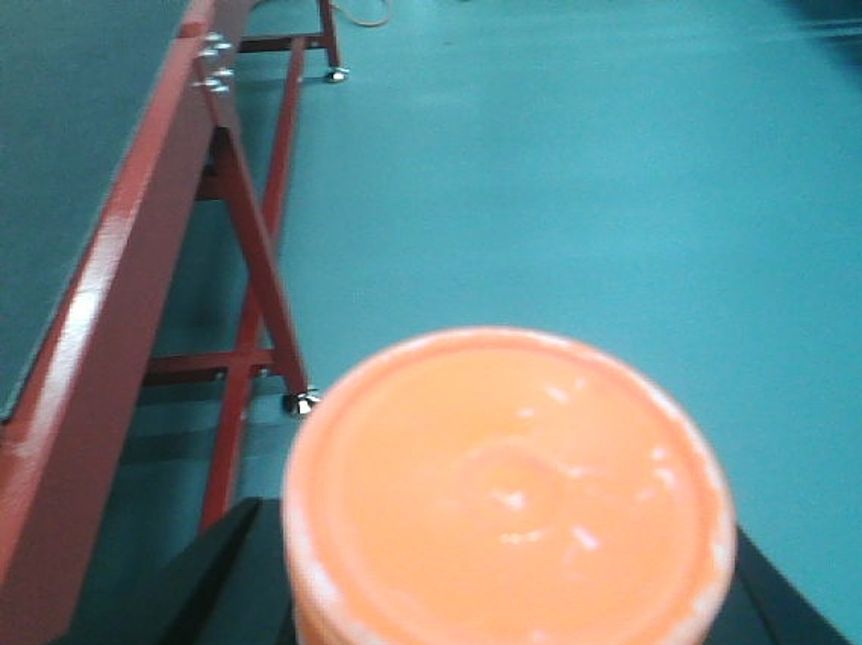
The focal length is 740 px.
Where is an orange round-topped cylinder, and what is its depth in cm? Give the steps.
Location: (508, 517)
Edge pixels: (284, 526), (735, 526)
Size in pixels = 735 - 284 = 451 px
Actual size ≈ 5.2 cm
Distance from the camera = focal length * actual size / size in pixels = 740 * 5.2 / 451 = 8.5 cm
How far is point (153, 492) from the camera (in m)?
1.364
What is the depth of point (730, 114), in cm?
213.5
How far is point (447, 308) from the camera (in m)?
1.650
